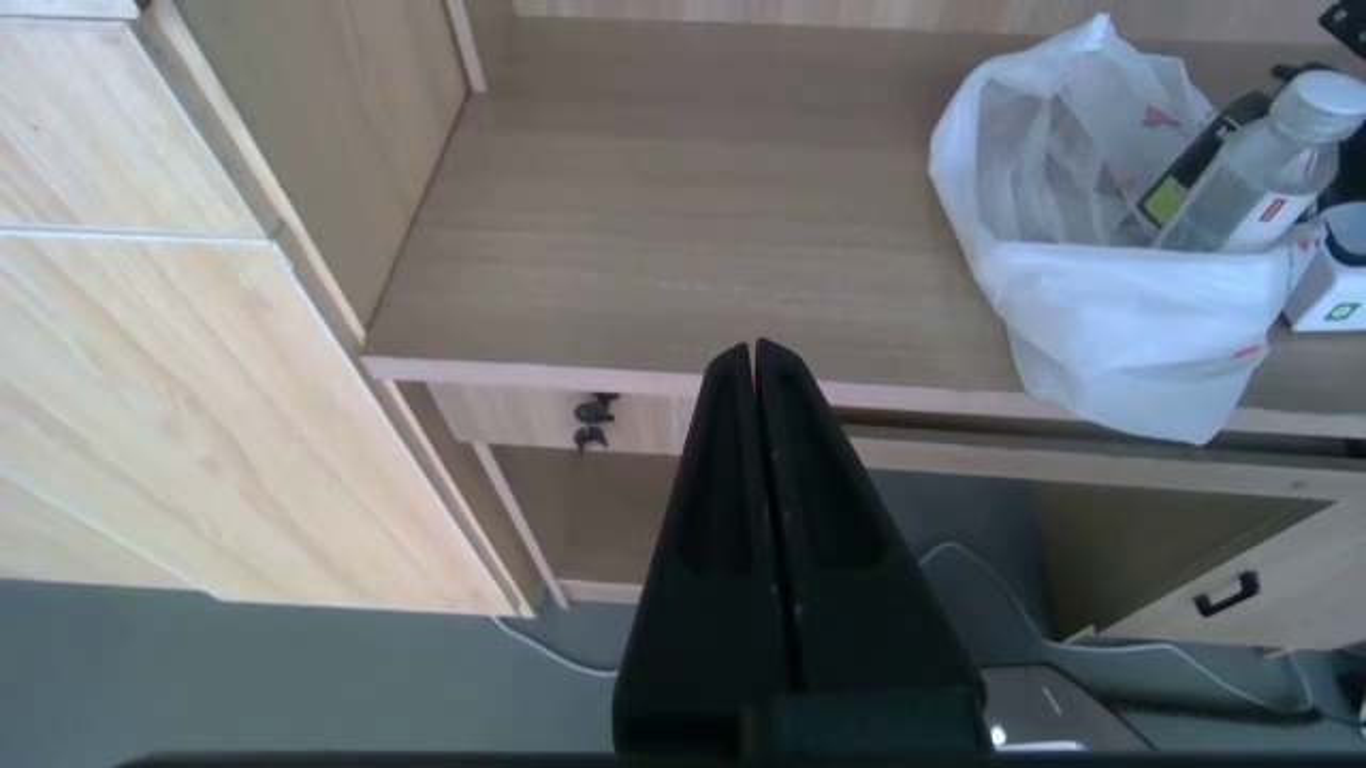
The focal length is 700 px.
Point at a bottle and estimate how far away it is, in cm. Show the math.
Pixel: (1273, 169)
Edges: (1229, 138), (1307, 207)
Size in pixels = sqrt((1307 - 1229)**2 + (207 - 138)**2) = 104 px
True size ~ 5.4 cm
Distance = focal length * true size / size in pixels = 700 * 5.4 / 104 = 36.3 cm
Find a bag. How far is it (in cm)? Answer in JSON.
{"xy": [1136, 321], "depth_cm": 40.6}
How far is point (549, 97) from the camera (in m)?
0.64
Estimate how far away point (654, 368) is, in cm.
47.5
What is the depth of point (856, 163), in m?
0.59
